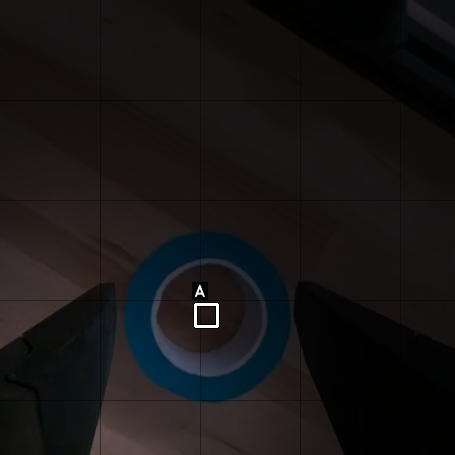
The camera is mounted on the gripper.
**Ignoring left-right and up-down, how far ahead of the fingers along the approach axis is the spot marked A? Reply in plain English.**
Roughly 4.9 cm ahead of the tips.

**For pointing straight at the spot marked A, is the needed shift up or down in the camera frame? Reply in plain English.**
Direction: down.

